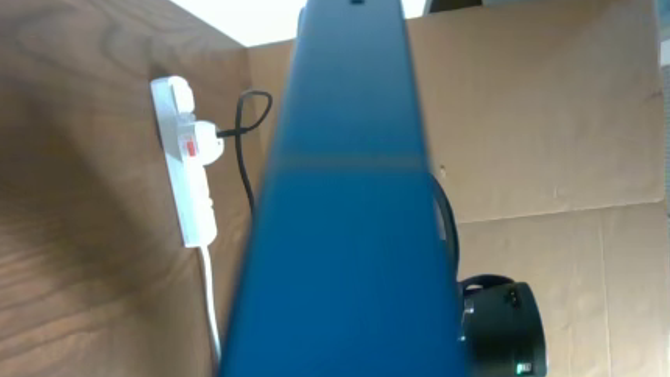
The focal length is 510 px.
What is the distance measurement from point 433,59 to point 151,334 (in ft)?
2.306

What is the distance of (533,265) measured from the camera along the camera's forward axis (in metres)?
0.978

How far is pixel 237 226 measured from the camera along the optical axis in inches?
33.43

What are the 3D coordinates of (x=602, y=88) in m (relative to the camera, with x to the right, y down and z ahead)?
(0.485, -0.182, 0.917)

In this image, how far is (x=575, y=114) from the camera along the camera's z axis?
93.0cm

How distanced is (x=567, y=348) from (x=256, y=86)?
82.1cm

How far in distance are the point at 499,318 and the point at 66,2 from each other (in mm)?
442

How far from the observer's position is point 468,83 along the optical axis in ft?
3.143

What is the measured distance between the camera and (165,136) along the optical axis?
1.959ft

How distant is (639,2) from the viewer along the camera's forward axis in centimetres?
88.9

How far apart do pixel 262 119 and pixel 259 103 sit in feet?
0.141

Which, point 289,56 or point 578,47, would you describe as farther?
point 289,56

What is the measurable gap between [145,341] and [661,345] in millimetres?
948

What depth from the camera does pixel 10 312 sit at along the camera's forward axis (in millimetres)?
338

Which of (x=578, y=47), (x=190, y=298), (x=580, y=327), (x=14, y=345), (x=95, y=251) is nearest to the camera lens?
(x=14, y=345)

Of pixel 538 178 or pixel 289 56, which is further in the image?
pixel 289 56

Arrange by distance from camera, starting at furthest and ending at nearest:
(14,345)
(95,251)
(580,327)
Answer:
(580,327), (95,251), (14,345)

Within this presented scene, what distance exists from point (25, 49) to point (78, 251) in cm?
16.3

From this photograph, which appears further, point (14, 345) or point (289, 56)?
point (289, 56)

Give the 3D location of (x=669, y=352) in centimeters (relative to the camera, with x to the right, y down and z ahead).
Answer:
(64.8, 31.8, 94.6)

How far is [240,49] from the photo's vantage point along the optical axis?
1.007 metres

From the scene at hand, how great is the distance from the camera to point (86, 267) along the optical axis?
1.401 feet

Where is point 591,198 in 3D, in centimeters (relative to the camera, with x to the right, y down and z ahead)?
(48.4, 1.9, 94.4)
